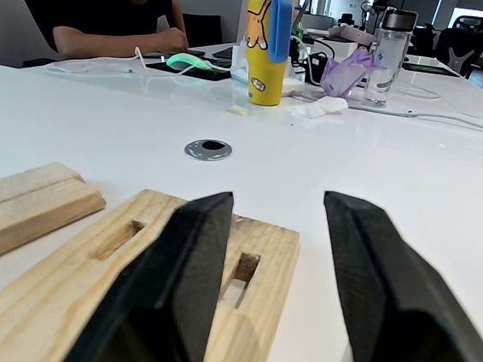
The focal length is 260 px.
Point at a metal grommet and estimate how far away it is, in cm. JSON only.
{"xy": [207, 150], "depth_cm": 32.8}
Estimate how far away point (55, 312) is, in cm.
12.3
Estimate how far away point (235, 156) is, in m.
0.327
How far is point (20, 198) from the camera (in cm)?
19.1
